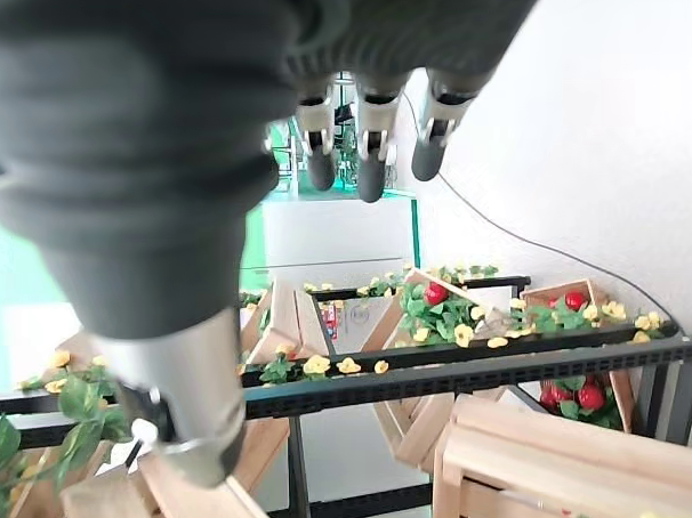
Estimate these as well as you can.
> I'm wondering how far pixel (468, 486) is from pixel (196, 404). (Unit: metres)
0.668 metres
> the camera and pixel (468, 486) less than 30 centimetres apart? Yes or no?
no
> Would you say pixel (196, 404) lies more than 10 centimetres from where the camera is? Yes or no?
no
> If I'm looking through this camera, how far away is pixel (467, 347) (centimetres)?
78.1 centimetres
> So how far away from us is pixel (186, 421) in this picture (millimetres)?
74 millimetres
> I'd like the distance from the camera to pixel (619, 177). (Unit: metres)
0.996 metres
